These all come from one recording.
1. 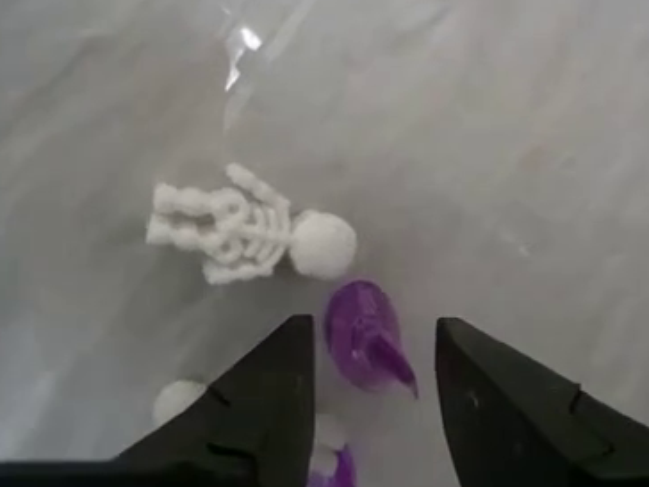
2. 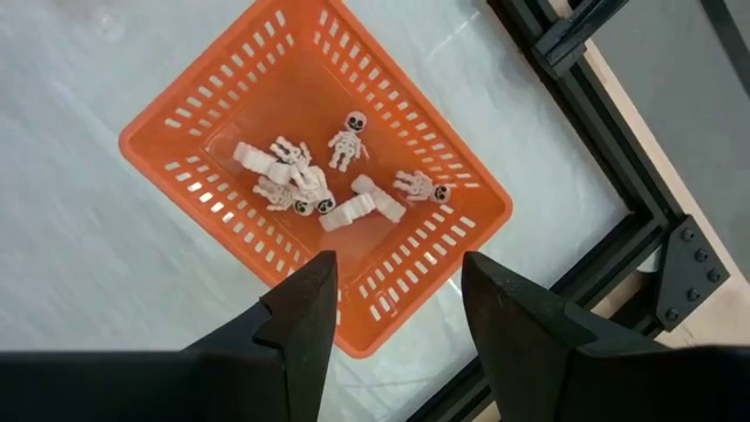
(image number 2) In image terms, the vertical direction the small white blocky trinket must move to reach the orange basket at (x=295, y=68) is up.
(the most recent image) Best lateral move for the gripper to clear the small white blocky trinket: right.
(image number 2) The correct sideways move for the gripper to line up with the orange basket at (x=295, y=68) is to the left.
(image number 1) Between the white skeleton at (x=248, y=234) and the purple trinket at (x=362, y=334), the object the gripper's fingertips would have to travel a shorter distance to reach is the purple trinket.
